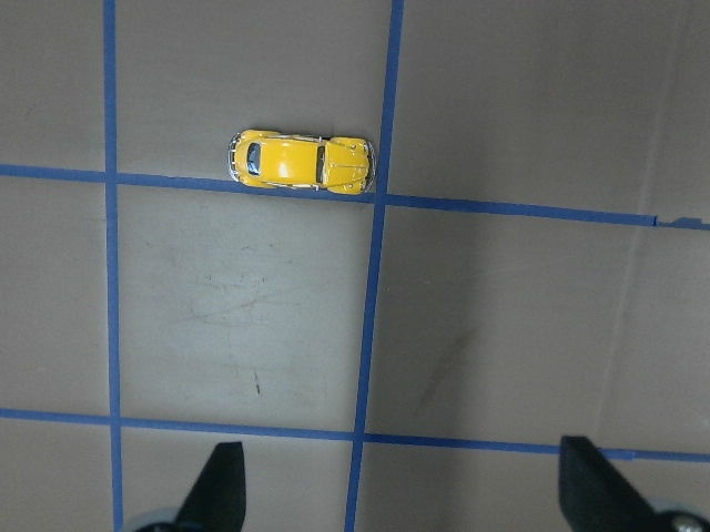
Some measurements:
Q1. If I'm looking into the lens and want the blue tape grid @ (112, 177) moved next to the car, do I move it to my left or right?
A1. Left

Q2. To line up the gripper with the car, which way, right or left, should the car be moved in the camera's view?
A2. Right

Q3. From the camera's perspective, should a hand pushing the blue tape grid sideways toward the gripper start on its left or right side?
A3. Left

